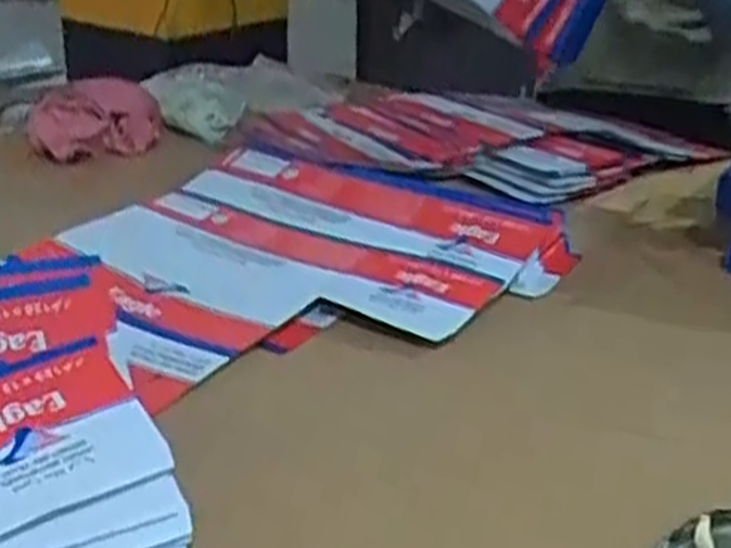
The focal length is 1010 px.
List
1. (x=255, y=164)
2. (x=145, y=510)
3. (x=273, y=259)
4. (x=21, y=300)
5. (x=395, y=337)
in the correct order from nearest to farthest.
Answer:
(x=145, y=510) < (x=21, y=300) < (x=395, y=337) < (x=273, y=259) < (x=255, y=164)

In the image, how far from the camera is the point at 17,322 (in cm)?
57.2

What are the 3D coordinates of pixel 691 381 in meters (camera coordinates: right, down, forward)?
(0.243, 0.081, 0.753)

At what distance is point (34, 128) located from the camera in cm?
105.5

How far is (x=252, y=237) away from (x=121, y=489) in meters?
0.364

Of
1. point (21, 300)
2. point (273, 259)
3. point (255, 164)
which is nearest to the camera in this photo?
point (21, 300)

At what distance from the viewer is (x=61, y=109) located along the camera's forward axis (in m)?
1.073

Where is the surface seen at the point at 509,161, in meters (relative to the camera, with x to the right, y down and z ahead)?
(0.144, -0.112, 1.006)

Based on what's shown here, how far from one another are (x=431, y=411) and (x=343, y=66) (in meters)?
1.532

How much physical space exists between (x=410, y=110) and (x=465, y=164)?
0.349 ft

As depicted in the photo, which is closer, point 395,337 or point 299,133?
point 395,337

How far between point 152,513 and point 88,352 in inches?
4.13

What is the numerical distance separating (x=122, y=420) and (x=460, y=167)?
561mm

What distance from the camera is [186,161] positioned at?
3.474 ft

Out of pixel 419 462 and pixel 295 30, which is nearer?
pixel 419 462

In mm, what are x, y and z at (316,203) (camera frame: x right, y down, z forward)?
(-42, -61, 872)

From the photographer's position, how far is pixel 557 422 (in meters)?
0.769

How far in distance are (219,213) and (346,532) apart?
29.3 centimetres

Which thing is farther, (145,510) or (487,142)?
(487,142)

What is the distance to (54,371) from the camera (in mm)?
536

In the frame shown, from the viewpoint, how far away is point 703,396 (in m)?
0.757

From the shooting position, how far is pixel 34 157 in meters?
1.061

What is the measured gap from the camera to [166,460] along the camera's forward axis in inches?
19.88
